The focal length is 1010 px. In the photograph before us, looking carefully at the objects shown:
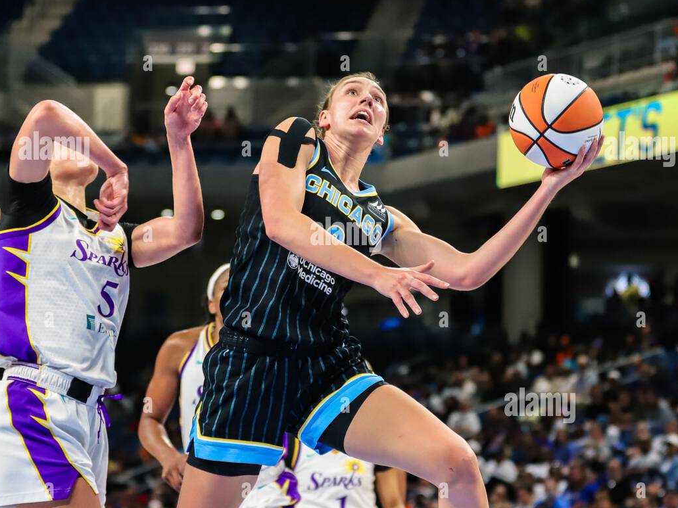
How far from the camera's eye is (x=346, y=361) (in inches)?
144

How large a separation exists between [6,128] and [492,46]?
7901mm

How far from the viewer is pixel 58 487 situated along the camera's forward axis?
11.2ft

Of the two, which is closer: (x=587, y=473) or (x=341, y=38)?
(x=587, y=473)

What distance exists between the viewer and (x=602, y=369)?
12.7 meters

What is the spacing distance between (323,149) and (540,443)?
840 centimetres

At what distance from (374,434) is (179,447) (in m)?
9.28

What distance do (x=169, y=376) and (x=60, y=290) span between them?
4.96ft

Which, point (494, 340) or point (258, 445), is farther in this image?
point (494, 340)

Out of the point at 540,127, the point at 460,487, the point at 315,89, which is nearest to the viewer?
the point at 460,487

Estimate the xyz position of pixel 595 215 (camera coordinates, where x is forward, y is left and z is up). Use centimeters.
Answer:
(1851, -471, 71)

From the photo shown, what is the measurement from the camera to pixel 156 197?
17.0 m

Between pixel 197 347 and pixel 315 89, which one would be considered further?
pixel 315 89

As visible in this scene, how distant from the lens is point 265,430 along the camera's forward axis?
3.52 meters

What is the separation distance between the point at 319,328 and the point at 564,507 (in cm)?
694

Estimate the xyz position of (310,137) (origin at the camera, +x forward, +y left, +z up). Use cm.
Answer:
(372, 10, 43)

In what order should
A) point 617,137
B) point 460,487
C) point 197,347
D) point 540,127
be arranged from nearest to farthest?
point 460,487 < point 540,127 < point 197,347 < point 617,137

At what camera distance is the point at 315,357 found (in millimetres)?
3629

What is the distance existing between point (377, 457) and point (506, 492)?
732cm

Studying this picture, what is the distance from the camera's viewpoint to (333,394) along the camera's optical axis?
140 inches

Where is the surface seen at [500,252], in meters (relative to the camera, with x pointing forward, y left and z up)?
(3.75, -0.60, 0.01)

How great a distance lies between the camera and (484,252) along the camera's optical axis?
379 cm

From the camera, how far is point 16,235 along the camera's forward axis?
3.63m
